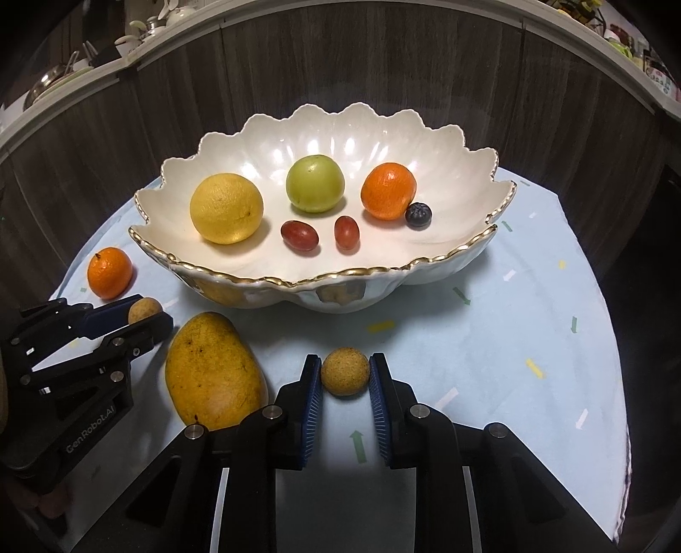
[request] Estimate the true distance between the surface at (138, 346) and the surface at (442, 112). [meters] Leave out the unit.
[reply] 0.536
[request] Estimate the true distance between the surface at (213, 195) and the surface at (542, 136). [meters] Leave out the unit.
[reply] 0.548
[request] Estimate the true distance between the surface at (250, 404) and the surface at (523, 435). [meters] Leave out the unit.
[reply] 0.134
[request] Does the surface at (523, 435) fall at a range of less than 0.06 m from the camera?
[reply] no
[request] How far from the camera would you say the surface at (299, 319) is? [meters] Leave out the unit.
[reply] 0.151
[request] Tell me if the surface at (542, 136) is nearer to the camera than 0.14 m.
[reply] no
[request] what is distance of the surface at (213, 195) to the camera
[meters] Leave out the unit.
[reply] 0.149
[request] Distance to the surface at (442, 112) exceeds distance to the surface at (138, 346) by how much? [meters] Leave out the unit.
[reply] 0.263
